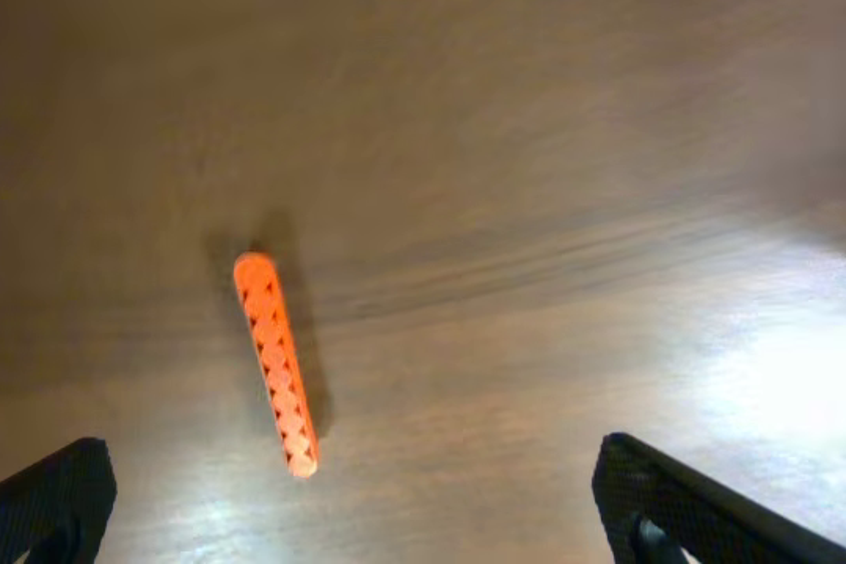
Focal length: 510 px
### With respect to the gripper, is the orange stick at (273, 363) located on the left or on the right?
left

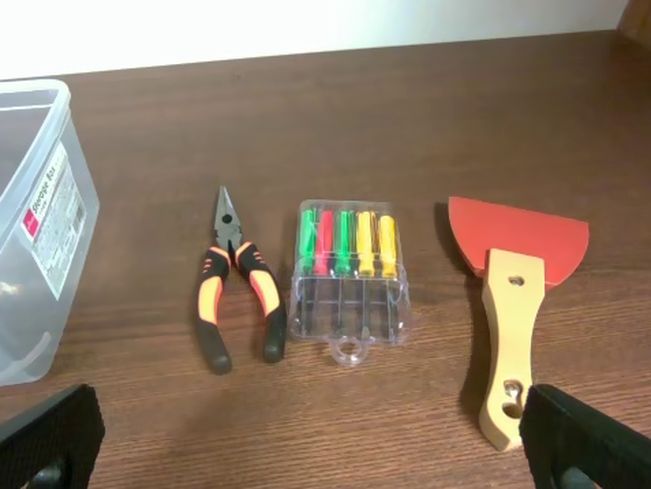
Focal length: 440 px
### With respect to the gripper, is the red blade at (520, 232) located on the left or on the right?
right

